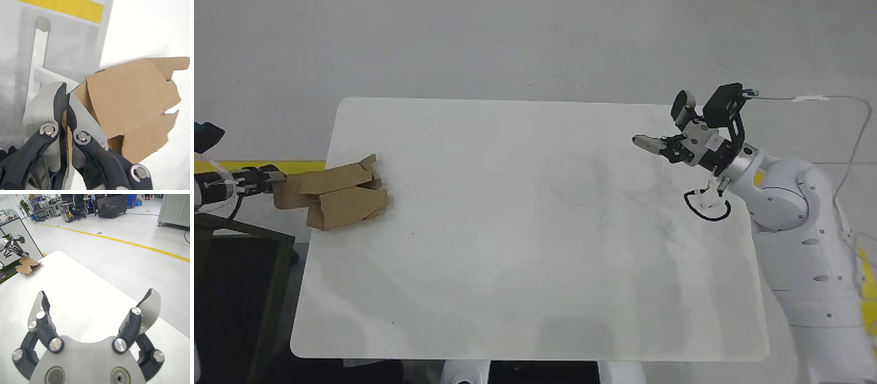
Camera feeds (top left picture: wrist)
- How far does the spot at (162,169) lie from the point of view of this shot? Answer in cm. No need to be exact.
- approximately 41 centimeters
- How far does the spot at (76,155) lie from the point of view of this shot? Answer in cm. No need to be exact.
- approximately 9 centimeters
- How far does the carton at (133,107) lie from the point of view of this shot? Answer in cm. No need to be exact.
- approximately 19 centimeters
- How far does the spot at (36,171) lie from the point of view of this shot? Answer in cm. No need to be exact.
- approximately 7 centimeters
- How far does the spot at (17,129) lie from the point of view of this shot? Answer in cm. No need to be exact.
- approximately 75 centimeters
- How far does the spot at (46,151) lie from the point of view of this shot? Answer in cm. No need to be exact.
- approximately 8 centimeters
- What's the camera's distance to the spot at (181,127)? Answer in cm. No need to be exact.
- approximately 39 centimeters
